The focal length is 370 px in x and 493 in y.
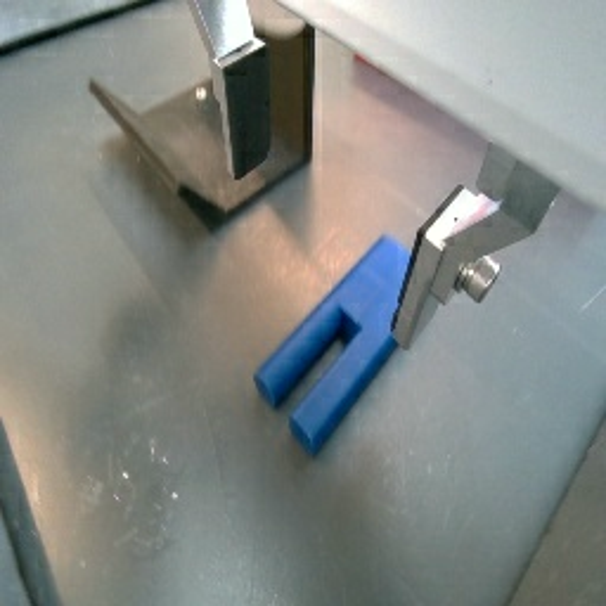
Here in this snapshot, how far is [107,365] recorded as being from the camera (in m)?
0.19

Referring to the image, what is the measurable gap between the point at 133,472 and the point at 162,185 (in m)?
0.15

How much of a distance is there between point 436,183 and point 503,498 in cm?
16.5

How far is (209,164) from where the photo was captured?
261 mm

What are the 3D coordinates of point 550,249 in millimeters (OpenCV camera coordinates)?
(160, -26, 231)

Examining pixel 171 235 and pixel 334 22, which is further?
pixel 171 235

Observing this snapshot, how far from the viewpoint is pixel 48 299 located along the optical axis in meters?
0.21

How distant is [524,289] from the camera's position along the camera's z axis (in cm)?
21.5

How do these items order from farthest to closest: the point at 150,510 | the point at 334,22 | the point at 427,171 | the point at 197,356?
1. the point at 427,171
2. the point at 197,356
3. the point at 150,510
4. the point at 334,22

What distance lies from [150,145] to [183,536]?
16.6 cm

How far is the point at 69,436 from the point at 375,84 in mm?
308

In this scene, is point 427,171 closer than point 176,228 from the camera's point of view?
No

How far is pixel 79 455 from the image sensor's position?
16.7cm

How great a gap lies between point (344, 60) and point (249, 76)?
23.8cm

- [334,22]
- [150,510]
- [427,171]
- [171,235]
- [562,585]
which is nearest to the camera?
[334,22]

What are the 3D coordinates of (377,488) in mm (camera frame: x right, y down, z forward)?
(36, 60, 161)

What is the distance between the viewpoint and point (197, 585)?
0.14m

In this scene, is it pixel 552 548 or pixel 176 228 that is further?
pixel 176 228

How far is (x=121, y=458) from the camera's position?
0.17 metres

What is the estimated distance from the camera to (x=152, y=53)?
0.36 metres

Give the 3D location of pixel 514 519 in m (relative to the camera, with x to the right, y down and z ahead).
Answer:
(0.092, 0.068, 0.154)

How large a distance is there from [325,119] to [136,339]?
0.651 ft

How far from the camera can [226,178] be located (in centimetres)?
25.3
